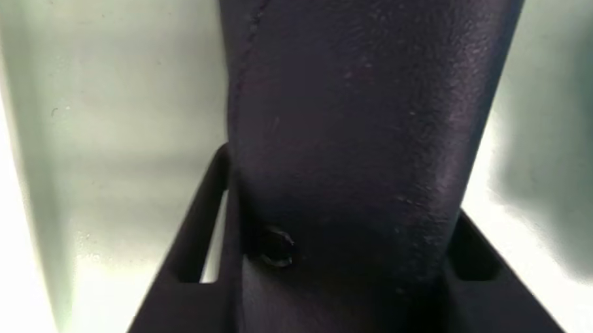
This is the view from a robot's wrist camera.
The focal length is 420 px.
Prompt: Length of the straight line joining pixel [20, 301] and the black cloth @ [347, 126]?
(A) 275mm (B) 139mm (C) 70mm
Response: (B) 139mm

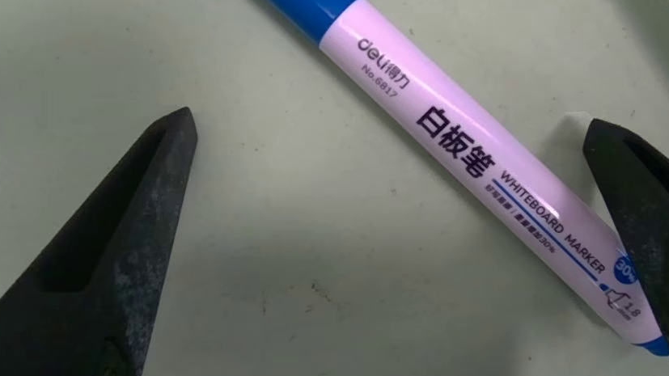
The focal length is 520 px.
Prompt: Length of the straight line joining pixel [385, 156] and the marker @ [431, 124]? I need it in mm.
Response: 18mm.

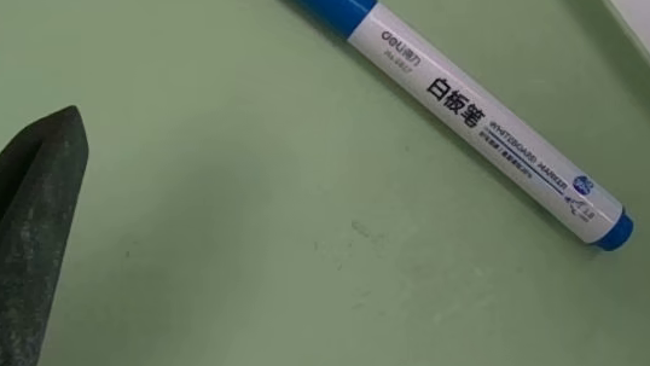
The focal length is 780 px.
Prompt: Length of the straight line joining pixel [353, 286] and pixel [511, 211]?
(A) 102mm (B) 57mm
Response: (B) 57mm

